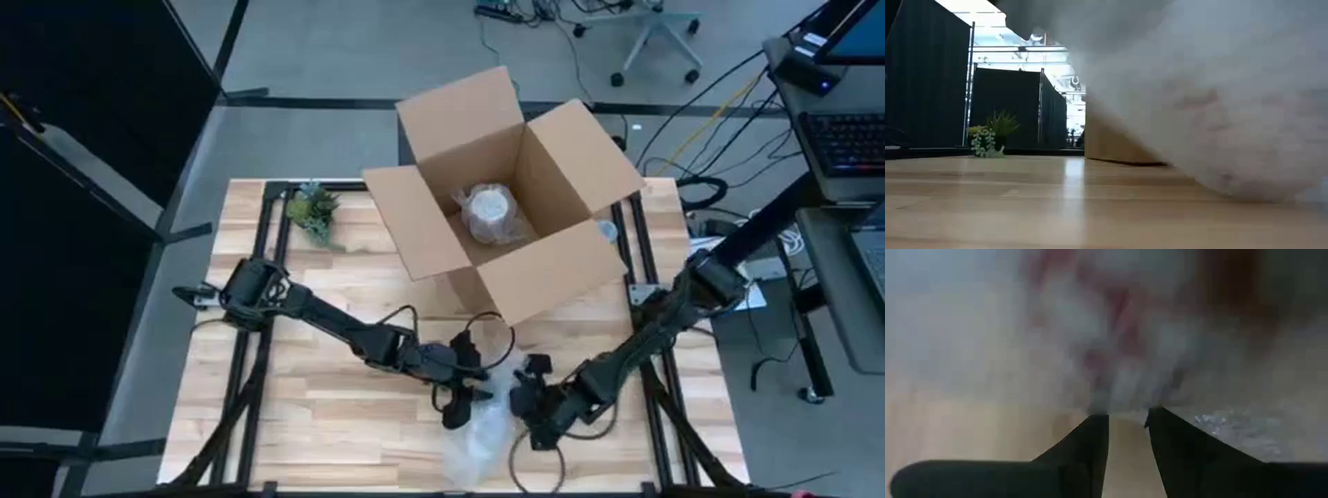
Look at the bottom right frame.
Question: depth from camera for the wrap at (x=1127, y=353)
Answer: 12.1 centimeters.

Question: Estimate the real-world distance between the point at (x=953, y=406) and the wrap at (x=1127, y=353).
Answer: 10.4 centimeters.

Question: depth of the point at (x=905, y=394)
Answer: 12.7 centimeters.

Question: Tell me the distance between the point at (x=1154, y=276) and the point at (x=905, y=394).
Answer: 15.5 centimeters.

Question: Judge whether the point at (x=1154, y=276) lies more than 20 centimeters away from the camera.
Answer: No.

Question: Estimate how far from the lens the point at (x=1090, y=277) is.
Answer: 12.3 centimeters.

